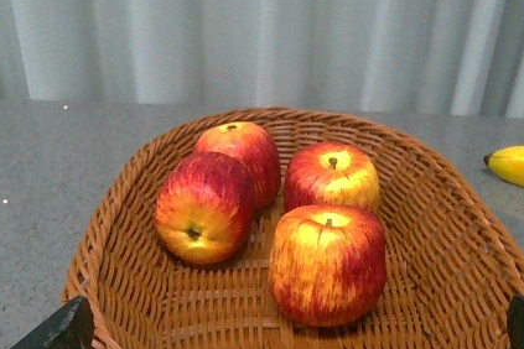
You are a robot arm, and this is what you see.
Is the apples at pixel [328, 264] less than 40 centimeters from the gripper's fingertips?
Yep.
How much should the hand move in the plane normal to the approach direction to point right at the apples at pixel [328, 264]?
Right 3.3 centimeters, down 8.7 centimeters.
